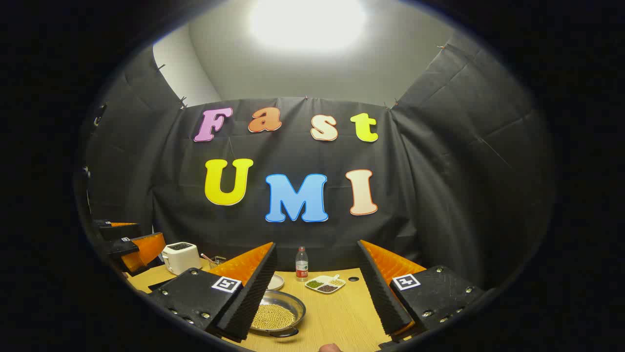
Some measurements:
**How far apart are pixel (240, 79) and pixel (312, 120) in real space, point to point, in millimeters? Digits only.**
2143

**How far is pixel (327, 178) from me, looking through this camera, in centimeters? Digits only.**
90.6

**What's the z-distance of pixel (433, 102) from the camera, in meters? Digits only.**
0.558

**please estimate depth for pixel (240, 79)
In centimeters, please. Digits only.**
197.1

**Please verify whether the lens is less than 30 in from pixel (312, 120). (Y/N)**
N.

